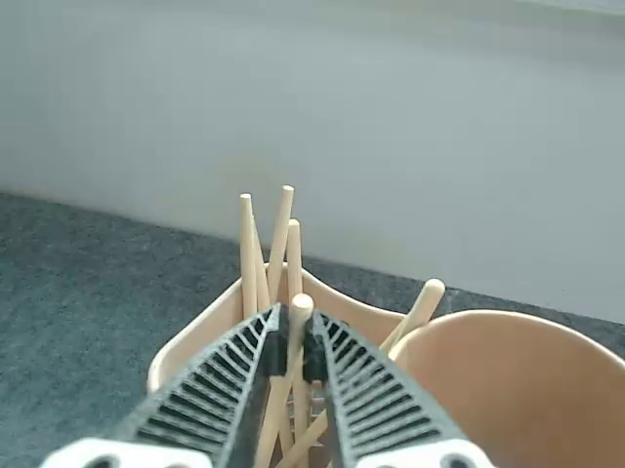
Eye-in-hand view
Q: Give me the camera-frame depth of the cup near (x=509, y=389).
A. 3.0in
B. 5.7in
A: B
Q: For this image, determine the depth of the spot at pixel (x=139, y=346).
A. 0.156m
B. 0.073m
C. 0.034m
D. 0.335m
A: D
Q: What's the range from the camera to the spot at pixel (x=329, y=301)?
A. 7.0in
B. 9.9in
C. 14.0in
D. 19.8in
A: A
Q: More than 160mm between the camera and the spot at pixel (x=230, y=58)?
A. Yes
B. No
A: A
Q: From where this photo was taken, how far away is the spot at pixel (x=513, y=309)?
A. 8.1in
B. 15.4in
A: B
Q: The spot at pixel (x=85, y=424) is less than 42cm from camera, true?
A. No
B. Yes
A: B
